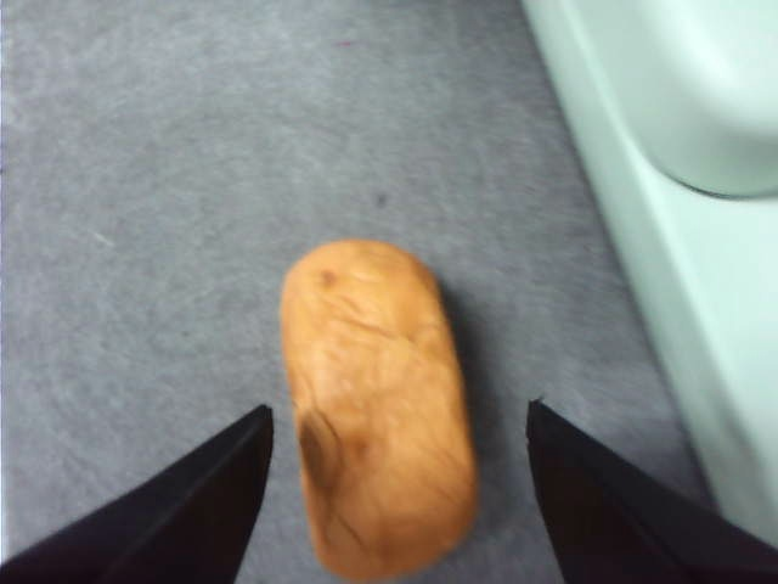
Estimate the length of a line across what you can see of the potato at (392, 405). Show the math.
Actual size ≈ 4.2 cm
Edges: (295, 419), (462, 395)
Size in pixels = √((462 - 295)² + (419 - 395)²) = 169 px
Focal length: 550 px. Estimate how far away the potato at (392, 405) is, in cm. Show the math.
Distance from the camera = focal length · actual size / size in pixels = 550 · 4.2 / 169 = 13.7 cm
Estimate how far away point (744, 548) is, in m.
0.069
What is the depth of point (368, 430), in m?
0.132
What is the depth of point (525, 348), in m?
0.187
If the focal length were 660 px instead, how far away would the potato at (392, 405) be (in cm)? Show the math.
Distance from the camera = focal length · actual size / size in pixels = 660 · 4.2 / 169 = 16.4 cm
